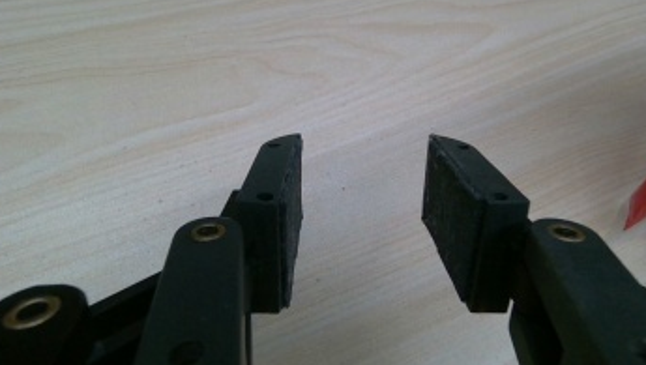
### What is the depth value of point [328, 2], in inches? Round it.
8 inches.

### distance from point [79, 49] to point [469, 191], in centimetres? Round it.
17 centimetres.

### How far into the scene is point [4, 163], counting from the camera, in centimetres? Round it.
15 centimetres.

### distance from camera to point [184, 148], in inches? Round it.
6 inches.

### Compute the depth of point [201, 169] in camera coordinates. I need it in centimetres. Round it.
15 centimetres.

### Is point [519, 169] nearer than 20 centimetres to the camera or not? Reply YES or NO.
YES.

